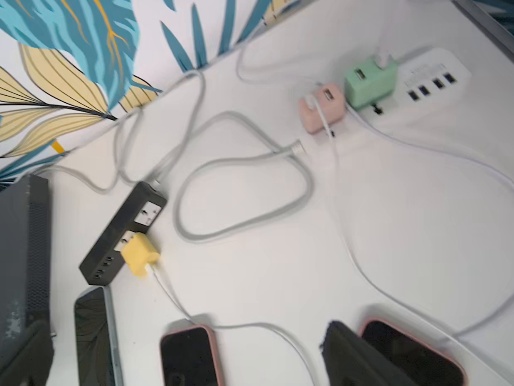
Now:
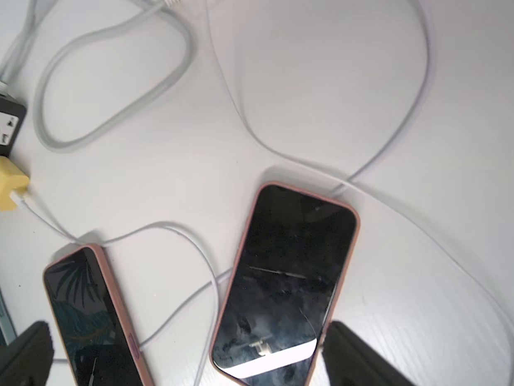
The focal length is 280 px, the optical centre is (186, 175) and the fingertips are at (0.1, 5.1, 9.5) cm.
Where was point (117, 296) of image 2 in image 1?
[221, 379]
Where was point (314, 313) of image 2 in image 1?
out of view
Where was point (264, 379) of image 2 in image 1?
out of view
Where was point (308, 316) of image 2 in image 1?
out of view
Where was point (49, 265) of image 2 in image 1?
[166, 333]
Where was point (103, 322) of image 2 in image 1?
out of view
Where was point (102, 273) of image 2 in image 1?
[211, 354]
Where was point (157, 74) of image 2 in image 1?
[279, 201]
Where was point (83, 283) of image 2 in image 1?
[194, 359]
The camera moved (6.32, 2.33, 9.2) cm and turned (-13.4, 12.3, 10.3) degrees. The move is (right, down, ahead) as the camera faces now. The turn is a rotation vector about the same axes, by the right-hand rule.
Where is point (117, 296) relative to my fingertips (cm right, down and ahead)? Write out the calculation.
Match in image 1: (221, 379)
Lens distortion: small
Corrected for the turn = (221, 379) rotated by (13.4, -12.3, -10.3) degrees = (186, 287)
Parallax in x = 186 - 117 = 69 px
Pixels from centre = 186 - 186 = 0 px
Depth = (focal length × move right - pixels from centre × move ahead) / parallax = (280 × 6.32 - 0 × 9.2) / 69 = (1769.6 - 0) / 69 = 1769.6 / 69 = 25.6 cm
Right of the camera ≈ -6.3 cm
Down from the camera ≈ 10.3 cm
From the fingertips = (right, down, depth) - fingertips = (-6.3, 10.3, 25.6) - (0.1, 5.1, 9.5) = (-6.4, 5.2, 16.1) cm
Between the fingers? no
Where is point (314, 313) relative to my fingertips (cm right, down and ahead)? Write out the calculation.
Match in image 1: out of view, so can't triangulate
Depth ≈ 20.5 cm
Right of the camera ≈ 9.4 cm
Down from the camera ≈ 9.4 cm
From the fingertips = (right, down, depth) - fingertips = (9.4, 9.4, 20.5) - (0.1, 5.1, 9.5) = (9.3, 4.3, 11.0) cm
Between the fingers? no
